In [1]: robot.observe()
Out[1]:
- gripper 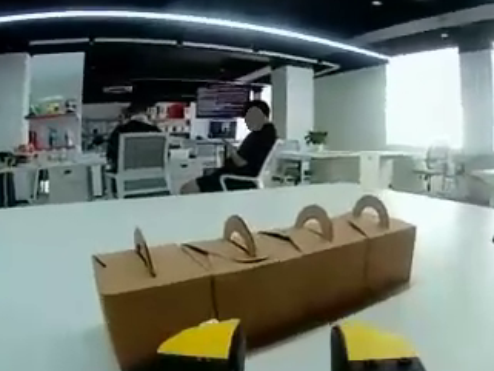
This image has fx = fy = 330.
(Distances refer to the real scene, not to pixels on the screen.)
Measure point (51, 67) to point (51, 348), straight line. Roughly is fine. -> Around 4.1 meters.
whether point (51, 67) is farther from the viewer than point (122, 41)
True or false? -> False
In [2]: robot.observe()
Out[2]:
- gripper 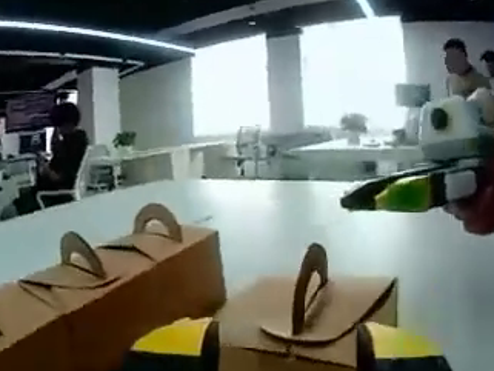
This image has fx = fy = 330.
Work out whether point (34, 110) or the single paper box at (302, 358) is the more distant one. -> It's point (34, 110).
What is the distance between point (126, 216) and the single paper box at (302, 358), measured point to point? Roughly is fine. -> I'd say 0.7 meters.
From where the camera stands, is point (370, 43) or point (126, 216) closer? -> Point (126, 216) sits closer.
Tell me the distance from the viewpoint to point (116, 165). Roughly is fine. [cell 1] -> Approximately 2.6 meters.
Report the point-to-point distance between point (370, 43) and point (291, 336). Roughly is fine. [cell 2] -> They're about 4.9 meters apart.
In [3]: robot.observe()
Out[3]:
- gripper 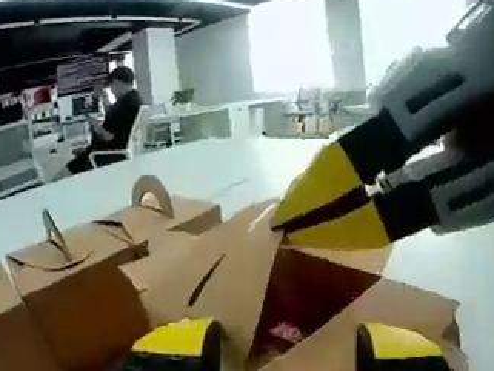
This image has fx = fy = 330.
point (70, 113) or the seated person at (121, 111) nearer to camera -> Looks like the seated person at (121, 111).
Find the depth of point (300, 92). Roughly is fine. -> I'd say 4.7 meters.
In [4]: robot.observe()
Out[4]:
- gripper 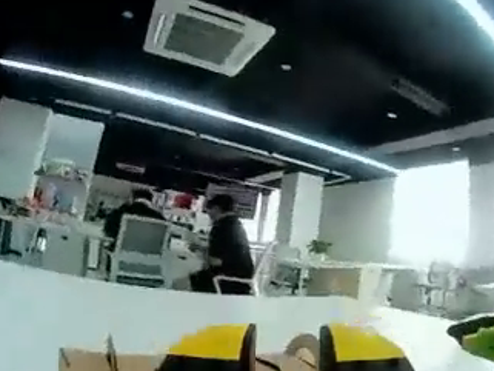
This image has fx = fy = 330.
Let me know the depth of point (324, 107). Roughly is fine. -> Point (324, 107) sits about 3.7 meters away.
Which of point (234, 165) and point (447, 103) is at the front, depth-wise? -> That's point (447, 103).
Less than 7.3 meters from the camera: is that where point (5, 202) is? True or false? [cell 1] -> True
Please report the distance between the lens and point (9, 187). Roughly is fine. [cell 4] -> Maybe 3.7 meters.
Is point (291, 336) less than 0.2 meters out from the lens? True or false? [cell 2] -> True
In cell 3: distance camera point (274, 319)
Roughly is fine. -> Approximately 0.2 meters.
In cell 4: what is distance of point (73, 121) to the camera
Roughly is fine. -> Around 3.6 meters.
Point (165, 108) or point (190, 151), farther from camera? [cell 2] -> I'd go with point (165, 108).
